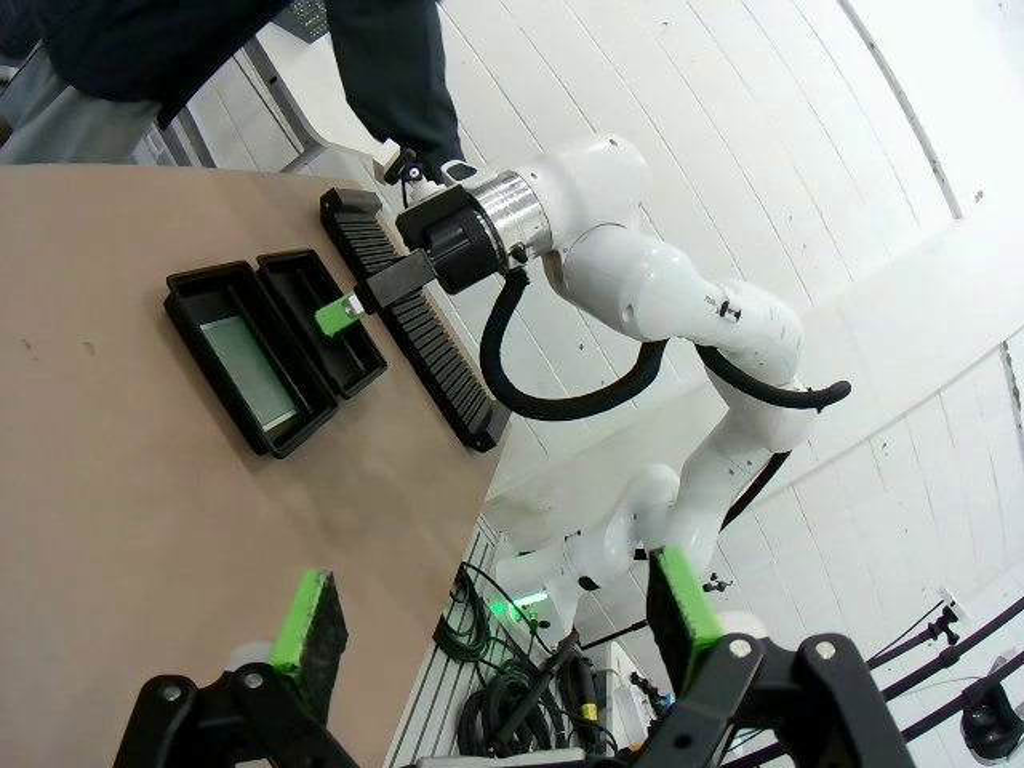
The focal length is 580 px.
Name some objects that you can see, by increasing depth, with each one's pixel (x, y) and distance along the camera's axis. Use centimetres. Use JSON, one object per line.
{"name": "black plastic box", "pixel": [253, 362], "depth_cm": 52.9}
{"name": "black plastic box", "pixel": [298, 284], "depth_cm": 68.0}
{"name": "black ridged rack", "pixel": [349, 218], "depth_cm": 87.1}

